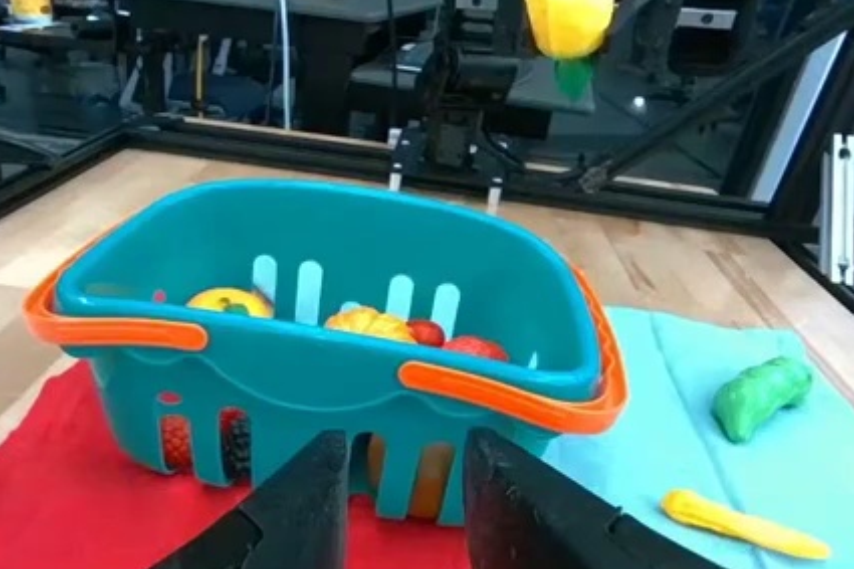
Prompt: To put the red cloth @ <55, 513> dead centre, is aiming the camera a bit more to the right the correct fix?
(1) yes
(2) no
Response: 2

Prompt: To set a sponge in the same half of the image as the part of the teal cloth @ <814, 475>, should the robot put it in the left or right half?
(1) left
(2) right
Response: 2

